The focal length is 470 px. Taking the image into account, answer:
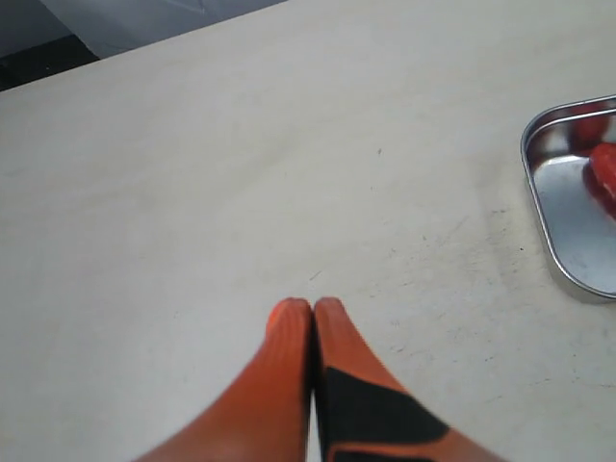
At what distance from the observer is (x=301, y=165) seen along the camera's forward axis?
47.3 cm

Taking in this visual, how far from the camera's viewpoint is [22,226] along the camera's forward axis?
0.529 m

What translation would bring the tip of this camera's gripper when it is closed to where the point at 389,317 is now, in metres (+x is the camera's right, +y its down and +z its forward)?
(0.066, 0.057, 0.272)

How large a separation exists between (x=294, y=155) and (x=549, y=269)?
0.250 meters

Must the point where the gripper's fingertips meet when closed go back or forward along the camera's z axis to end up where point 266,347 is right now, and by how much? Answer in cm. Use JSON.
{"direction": "back", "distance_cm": 2.9}

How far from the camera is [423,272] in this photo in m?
0.399

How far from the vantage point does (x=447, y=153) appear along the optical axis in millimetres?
439

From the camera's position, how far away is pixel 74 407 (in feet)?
1.401

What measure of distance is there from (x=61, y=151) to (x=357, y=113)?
0.351 metres

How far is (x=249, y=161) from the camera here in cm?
49.0

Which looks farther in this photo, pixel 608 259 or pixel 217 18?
pixel 217 18

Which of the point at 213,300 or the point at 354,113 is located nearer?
the point at 213,300

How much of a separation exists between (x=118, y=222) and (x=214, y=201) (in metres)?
0.107

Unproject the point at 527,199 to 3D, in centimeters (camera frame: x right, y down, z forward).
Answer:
(18.7, -0.8, 40.3)

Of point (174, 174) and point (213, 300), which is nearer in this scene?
point (213, 300)

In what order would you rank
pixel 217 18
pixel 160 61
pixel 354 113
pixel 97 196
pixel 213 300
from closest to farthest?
1. pixel 213 300
2. pixel 354 113
3. pixel 97 196
4. pixel 160 61
5. pixel 217 18

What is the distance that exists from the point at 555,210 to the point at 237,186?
0.290m

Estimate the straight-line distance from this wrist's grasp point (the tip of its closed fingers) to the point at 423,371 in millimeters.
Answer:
280

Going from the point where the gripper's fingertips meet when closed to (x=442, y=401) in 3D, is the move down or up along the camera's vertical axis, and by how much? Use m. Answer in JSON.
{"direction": "down", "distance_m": 0.112}

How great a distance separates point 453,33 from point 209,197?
303 mm

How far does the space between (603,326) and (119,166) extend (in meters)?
0.481

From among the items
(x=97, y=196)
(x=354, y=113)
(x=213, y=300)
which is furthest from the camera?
(x=97, y=196)

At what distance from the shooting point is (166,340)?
43.1 cm

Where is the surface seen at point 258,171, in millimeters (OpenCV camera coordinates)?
(-49, -38, 482)

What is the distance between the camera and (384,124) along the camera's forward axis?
468mm

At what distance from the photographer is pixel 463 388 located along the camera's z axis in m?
0.357

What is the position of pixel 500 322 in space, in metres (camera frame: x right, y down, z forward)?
(0.149, 0.088, 0.369)
